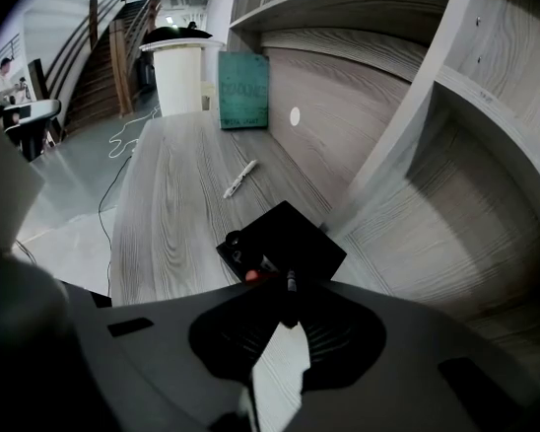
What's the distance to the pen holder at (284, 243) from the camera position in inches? 5.3 inches.
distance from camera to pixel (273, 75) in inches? 14.3 inches.
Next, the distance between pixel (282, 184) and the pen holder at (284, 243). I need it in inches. 9.2 inches.
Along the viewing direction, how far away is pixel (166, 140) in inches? 15.6 inches.
